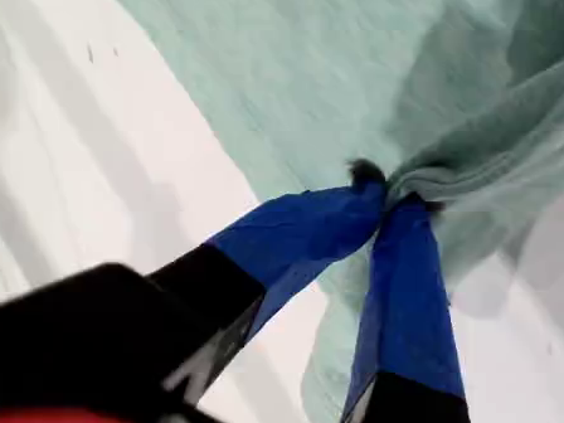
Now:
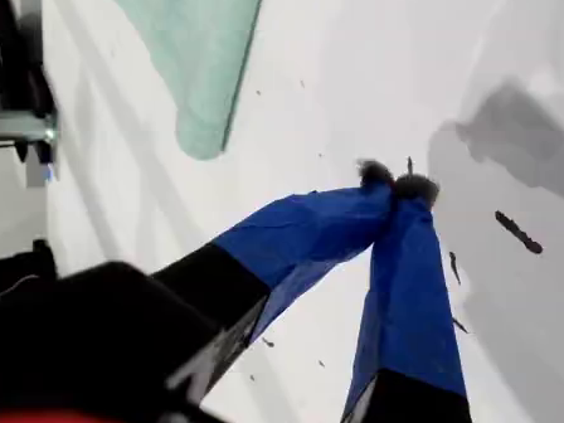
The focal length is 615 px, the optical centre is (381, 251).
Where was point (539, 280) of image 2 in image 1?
out of view
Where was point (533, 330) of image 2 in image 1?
out of view
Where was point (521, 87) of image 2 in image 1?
out of view
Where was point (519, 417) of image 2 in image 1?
out of view
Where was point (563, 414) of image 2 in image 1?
out of view
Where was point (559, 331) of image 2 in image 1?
out of view
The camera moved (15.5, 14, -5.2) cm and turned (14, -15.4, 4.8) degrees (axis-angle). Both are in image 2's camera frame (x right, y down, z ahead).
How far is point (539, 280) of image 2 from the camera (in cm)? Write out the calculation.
Match in image 1: out of view, so can't triangulate
Depth by eye ≈ 17.2 cm
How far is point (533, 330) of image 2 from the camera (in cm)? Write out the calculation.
Match in image 1: out of view, so can't triangulate
Depth by eye ≈ 17.9 cm
